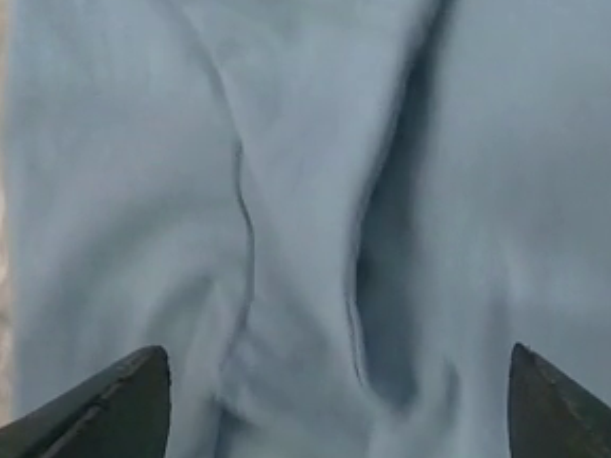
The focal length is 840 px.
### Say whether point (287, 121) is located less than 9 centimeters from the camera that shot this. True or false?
False

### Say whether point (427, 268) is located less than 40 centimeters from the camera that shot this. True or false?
True

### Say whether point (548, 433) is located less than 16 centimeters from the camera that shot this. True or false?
True

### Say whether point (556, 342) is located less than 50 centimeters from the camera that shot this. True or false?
True

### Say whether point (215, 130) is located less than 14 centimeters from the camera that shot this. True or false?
False

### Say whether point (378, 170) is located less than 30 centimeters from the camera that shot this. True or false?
True

